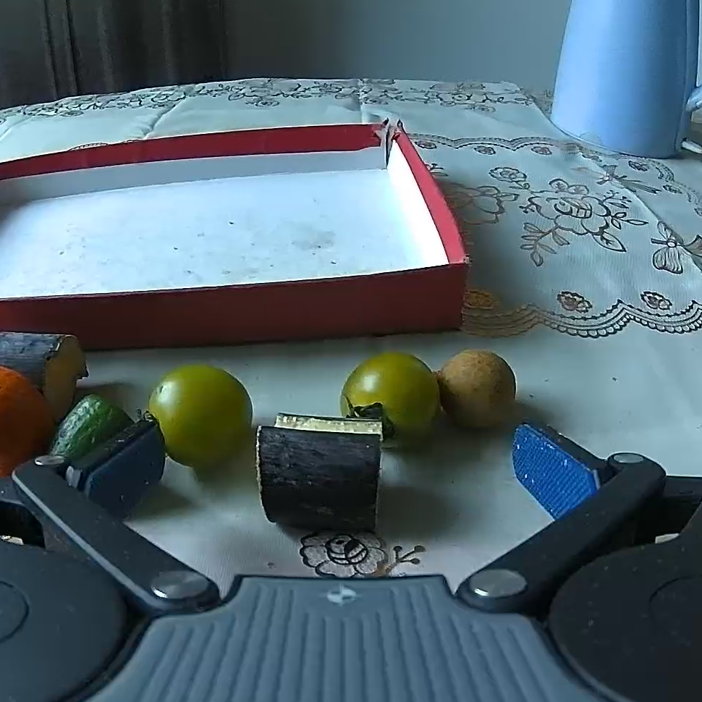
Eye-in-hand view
Question: To describe the dark cut chunk compared to the blue electric kettle in real life, which word is inaccurate, bigger or smaller?
Answer: bigger

Question: Which way does the brown fruit at x=475, y=387 slide in the picture if it's pulled away from the blue electric kettle, left or right?
Answer: left

Question: Which of the dark cut chunk or the blue electric kettle would throw a shadow covering less area if both stood equally far from a single light?
Answer: the dark cut chunk

Question: A puck slides from the brown fruit at x=475, y=387 horizontally toward the right border of the image. Will it go over the image's central vertical line?
Answer: no

Question: If this image had been mistakenly mirrored left-to-right, on which side of the dark cut chunk would the blue electric kettle appear, right or left?
Answer: left

Question: With y pointing up, when moving the mouse from the blue electric kettle to the brown fruit at x=475, y=387, is the vertical offset negative or positive?
Answer: negative

